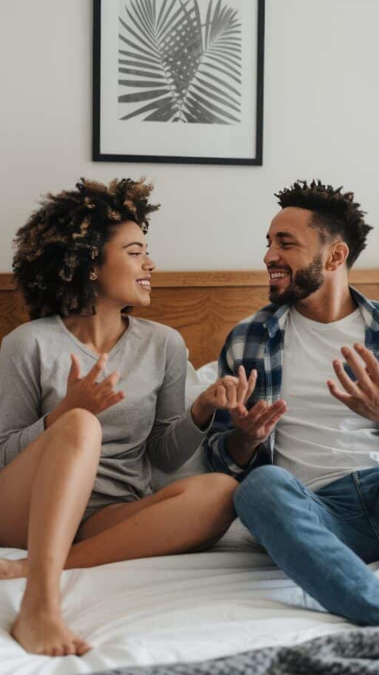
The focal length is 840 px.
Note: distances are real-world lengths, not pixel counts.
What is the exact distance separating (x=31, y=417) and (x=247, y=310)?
2.99ft

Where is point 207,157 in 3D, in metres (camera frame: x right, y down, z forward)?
(0.05, -0.53, 2.48)

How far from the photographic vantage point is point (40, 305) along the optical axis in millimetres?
1886

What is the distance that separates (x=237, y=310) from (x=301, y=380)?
619 mm

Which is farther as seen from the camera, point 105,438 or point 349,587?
point 105,438

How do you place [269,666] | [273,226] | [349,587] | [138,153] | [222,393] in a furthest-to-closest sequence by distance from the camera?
[138,153] → [273,226] → [222,393] → [349,587] → [269,666]

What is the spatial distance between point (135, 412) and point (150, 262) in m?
0.35

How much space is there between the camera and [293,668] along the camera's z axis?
3.52 feet

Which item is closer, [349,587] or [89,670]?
[89,670]

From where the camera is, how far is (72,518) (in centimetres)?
137

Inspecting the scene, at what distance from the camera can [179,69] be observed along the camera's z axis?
2446 millimetres

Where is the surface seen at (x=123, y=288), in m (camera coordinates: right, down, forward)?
(-0.15, -0.11, 1.86)

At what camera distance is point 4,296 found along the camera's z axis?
2.30 metres

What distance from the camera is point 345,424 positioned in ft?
5.99

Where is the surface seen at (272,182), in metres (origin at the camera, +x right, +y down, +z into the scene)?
(0.25, -0.47, 2.55)

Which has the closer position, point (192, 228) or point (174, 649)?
point (174, 649)

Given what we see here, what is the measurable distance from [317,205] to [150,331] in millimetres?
524

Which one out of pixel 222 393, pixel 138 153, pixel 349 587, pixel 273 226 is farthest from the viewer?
pixel 138 153

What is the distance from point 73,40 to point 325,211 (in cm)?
89

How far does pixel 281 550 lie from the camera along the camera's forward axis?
1.41 metres

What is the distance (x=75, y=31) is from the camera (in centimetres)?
235

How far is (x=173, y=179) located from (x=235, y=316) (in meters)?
0.44

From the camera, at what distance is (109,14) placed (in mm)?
2354
